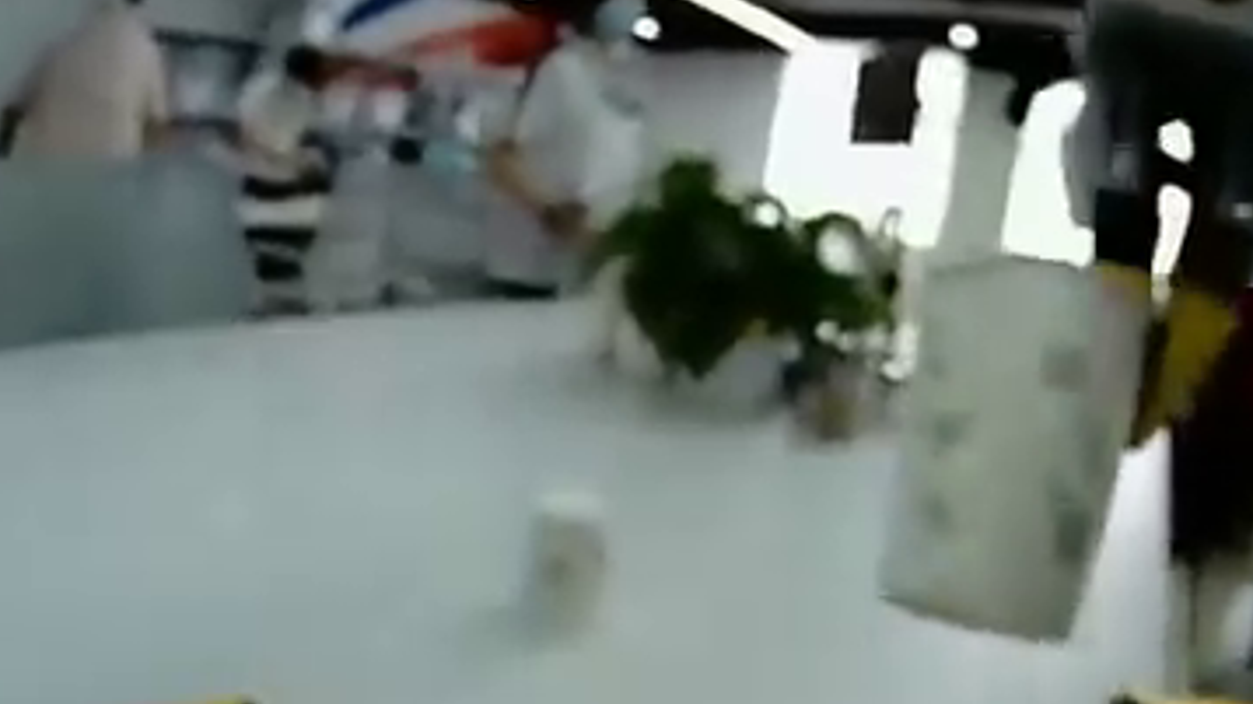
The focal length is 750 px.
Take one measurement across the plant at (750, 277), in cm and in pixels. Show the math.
True size ≈ 29.9 cm
Edges: (671, 161), (803, 355)
Size in the image = √((803 - 671)² + (355 - 161)²) = 235 px
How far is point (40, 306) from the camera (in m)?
0.753
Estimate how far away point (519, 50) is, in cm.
546.5
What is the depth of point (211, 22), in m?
3.718
